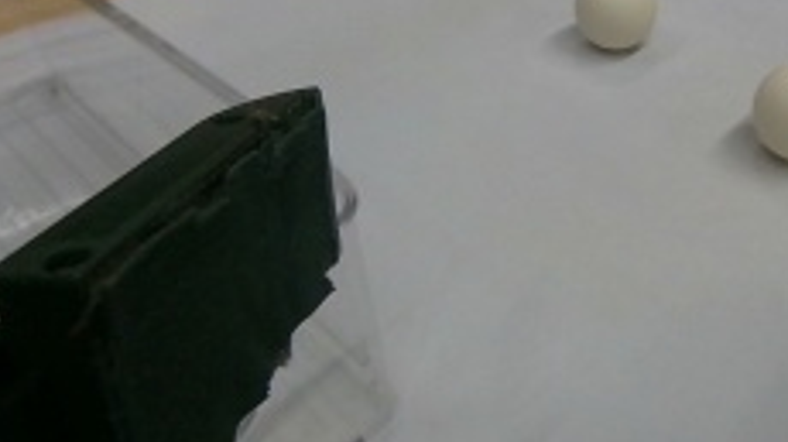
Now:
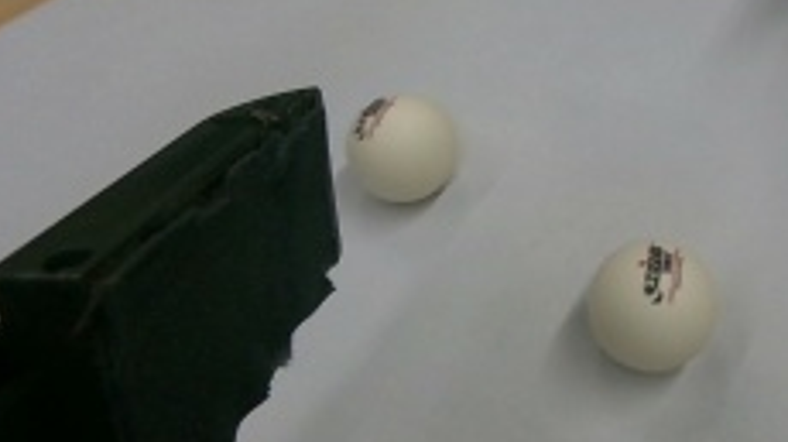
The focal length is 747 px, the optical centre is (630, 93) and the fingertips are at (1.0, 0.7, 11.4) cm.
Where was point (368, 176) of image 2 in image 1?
[589, 22]
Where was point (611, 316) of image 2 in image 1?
[772, 104]
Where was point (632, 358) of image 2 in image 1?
[786, 145]
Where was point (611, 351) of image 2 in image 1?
[769, 142]
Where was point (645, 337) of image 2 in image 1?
out of view
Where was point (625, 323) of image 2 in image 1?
[783, 106]
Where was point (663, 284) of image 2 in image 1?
out of view
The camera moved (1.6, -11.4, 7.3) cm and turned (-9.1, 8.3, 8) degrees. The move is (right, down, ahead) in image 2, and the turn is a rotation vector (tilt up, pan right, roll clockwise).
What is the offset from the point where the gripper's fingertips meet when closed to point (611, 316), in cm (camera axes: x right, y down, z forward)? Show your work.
Same point in image 1: (772, 104)
Lens distortion: small
Without the rotation = (772, 104) rotated by (9.1, -8.3, -8) degrees = (655, -27)
Shift in y = -27 - 316 = -343 px
Pixels from centre = -27 - 93 = -120 px
Depth = (focal length × move down - pixels from centre × move ahead) / shift = (747 × (-11.4) - (-120) × 7.3) / (-343) = (-8515.8 - (-876)) / (-343) = -7639.8 / (-343) = 22.3 cm
Right of the camera = (x - centre x) × depth / focal length = (611 - 630) × 22.3 / 747 = -0.6 cm
Down from the camera = (y - centre y) × depth / focal length = (316 - 93) × 22.3 / 747 = 6.7 cm
Offset = (right, down, depth) - fingertips = (-0.6, 6.7, 22.3) - (1.0, 0.7, 11.4) = (-1.6, 6.0, 10.9) cm
Between the fingers? no
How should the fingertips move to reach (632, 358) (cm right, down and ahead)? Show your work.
Same point in image 1: (786, 145)
Lens distortion: small
Without the rotation = (786, 145) rotated by (9.1, -8.3, -8) degrees = (673, 12)
Shift in y = 12 - 358 = -346 px
Pixels from centre = 12 - 93 = -81 px
Depth = (focal length × move down - pixels from centre × move ahead) / shift = (747 × (-11.4) - (-81) × 7.3) / (-346) = (-8515.8 - (-591.3)) / (-346) = -7924.5 / (-346) = 22.9 cm
Right of the camera = (x - centre x) × depth / focal length = (632 - 630) × 22.9 / 747 = 0.1 cm
Down from the camera = (y - centre y) × depth / focal length = (358 - 93) × 22.9 / 747 = 8.1 cm
Offset = (right, down, depth) - fingertips = (0.1, 8.1, 22.9) - (1.0, 0.7, 11.4) = (-0.9, 7.4, 11.5) cm
Between the fingers? no
